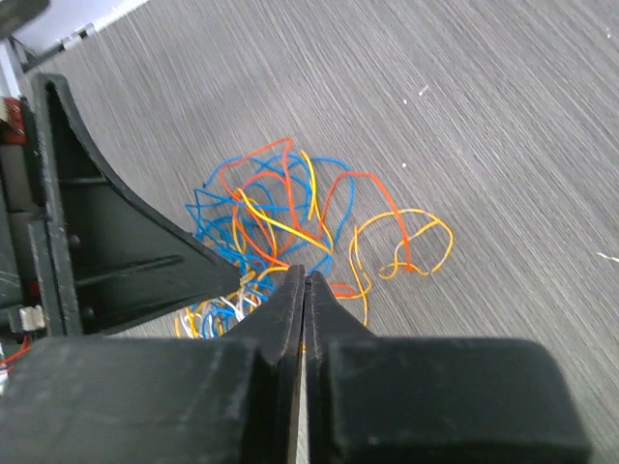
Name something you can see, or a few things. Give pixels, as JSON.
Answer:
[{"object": "cables", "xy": [291, 217]}]

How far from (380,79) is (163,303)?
9.76 inches

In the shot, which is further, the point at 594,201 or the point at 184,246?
the point at 594,201

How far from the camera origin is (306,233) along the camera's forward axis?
0.300 m

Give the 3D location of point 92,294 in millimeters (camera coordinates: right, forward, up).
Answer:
(-90, 155, -26)

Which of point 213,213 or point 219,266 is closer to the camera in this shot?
point 219,266

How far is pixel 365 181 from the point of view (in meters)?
0.300

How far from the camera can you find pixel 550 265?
26.3 centimetres

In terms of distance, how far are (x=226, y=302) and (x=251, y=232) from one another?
0.068 metres

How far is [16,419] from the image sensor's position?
31 mm

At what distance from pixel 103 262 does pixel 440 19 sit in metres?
0.319

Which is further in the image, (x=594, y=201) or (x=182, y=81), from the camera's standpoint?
(x=182, y=81)

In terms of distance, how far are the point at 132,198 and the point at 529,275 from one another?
0.255 meters

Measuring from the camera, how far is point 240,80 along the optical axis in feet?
1.118

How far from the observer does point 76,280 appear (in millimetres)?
144

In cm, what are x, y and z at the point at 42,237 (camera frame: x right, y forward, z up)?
(-9.5, 13.2, -0.2)

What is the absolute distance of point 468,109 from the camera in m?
0.297

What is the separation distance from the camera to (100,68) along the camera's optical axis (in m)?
0.374
